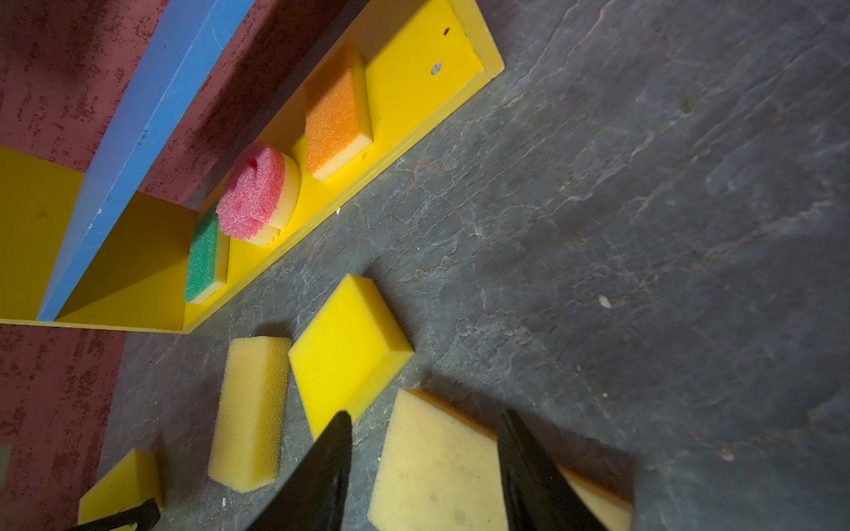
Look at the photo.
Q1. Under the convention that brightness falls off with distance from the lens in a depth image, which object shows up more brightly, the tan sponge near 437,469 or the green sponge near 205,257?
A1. the tan sponge

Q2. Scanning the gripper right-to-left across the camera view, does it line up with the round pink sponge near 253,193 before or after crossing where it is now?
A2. after

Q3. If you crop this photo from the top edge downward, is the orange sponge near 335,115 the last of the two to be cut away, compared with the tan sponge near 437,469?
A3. no

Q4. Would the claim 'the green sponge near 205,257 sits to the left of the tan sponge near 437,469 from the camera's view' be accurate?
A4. yes

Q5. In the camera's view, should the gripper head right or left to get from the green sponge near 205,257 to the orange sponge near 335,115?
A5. right

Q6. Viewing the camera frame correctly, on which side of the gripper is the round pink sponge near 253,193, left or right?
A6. left

